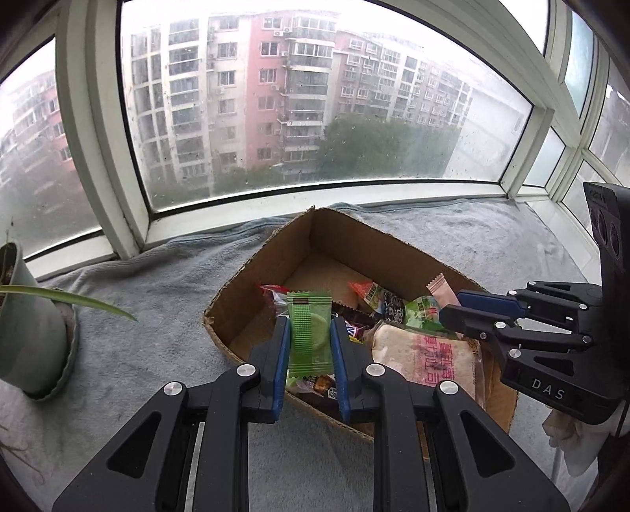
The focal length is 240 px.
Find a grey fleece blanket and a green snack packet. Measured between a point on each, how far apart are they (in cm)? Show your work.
Grey fleece blanket: pixel (305, 464), depth ≈ 14.2 cm
Green snack packet: pixel (309, 310), depth ≈ 12.7 cm
Difference in the image plane ≈ 13.5 cm
Depth difference = 14.2 - 12.7 = 1.5 cm
Distance = √(difference in the image plane² + depth difference²) = √(13.5² + 1.5²) = 13.6 cm
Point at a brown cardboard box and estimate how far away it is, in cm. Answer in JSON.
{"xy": [325, 249], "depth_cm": 27.8}
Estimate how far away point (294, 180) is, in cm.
33.0
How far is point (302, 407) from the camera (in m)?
0.13
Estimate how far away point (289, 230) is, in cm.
22.8
